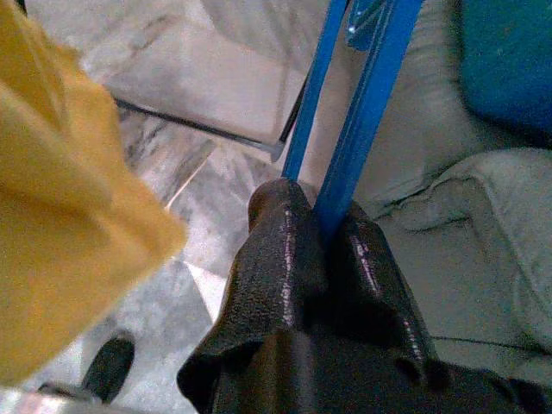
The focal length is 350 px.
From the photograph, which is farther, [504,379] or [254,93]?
[254,93]

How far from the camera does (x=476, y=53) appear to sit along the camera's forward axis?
18.02 inches

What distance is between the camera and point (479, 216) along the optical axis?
0.387 m

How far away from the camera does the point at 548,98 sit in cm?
39.8

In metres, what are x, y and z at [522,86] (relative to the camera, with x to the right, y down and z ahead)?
(0.286, -0.134, 0.402)

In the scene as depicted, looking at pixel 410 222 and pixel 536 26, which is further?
pixel 410 222

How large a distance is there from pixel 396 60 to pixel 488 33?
48.5cm

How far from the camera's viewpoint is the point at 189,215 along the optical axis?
76.6 cm

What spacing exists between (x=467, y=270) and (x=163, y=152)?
2.154 feet

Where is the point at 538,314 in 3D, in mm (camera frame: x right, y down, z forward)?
(240, 102, 316)

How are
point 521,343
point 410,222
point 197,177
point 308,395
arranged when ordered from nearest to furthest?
point 308,395
point 521,343
point 410,222
point 197,177

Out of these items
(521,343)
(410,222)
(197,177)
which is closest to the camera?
(521,343)

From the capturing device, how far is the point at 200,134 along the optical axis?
32.78 inches

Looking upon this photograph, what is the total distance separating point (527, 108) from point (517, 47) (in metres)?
0.073

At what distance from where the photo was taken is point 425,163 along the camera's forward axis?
0.479 metres

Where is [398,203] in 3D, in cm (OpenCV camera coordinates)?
(18.7, 0.3, 53.3)

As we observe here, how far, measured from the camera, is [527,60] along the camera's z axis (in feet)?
1.274

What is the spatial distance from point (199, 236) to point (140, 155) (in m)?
0.234

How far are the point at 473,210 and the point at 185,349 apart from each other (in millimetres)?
550

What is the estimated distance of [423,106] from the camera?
50.1 cm

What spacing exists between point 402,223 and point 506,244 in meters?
0.181

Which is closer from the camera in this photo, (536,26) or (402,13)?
(402,13)

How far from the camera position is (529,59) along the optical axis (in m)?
0.386
